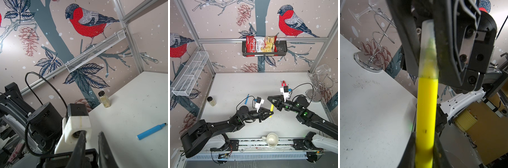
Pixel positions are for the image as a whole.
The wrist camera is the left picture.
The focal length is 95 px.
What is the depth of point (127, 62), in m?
0.81
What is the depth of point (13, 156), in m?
0.72
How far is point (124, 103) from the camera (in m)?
0.59
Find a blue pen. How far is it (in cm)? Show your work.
Position in the image: (151, 131)
Edge pixels: (137, 138), (166, 123)
Size in the image = √((166 - 137)² + (138 - 123)²) = 33 px
Physical size ≈ 12.1 cm
Depth = focal length × physical size / size in the image = 95 × 12.1 / 33 = 34.8 cm
